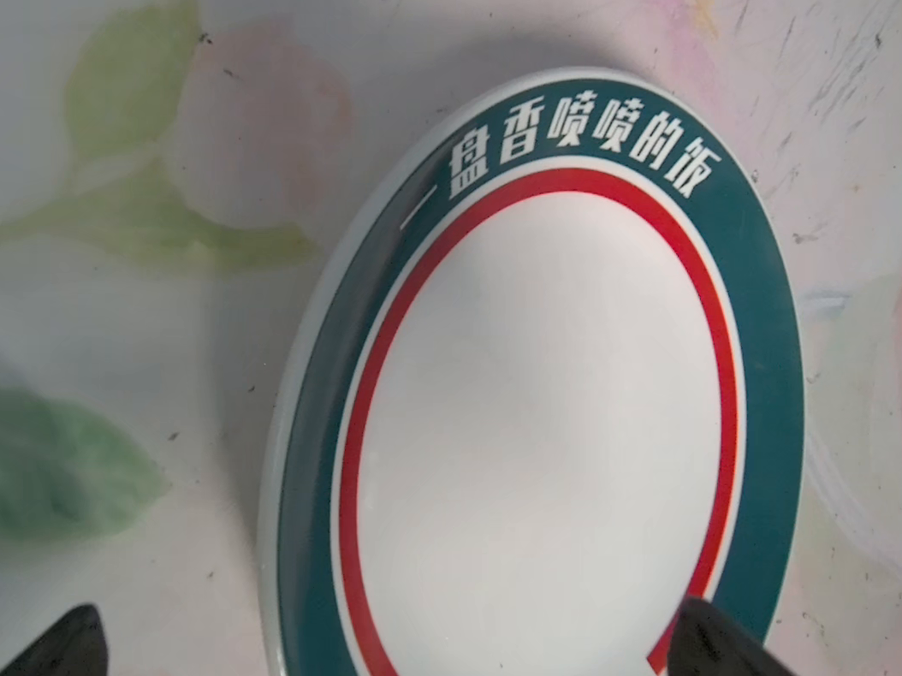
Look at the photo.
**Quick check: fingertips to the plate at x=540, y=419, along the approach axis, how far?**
72 millimetres

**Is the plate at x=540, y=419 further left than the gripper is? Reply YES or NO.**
NO

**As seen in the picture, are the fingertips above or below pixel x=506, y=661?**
above

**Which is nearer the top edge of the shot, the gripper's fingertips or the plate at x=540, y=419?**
the plate at x=540, y=419

